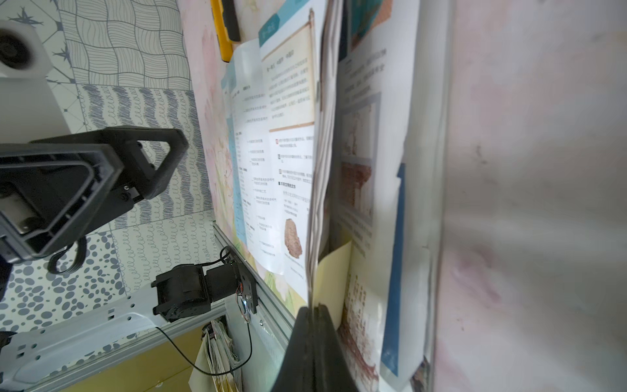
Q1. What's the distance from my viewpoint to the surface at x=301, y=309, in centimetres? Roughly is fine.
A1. 9

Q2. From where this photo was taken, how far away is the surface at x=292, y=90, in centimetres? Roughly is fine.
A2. 17

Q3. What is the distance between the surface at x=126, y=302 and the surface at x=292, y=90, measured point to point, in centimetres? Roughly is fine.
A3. 44

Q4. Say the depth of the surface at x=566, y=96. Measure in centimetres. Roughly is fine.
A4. 7

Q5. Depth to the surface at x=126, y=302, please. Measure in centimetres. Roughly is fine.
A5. 38

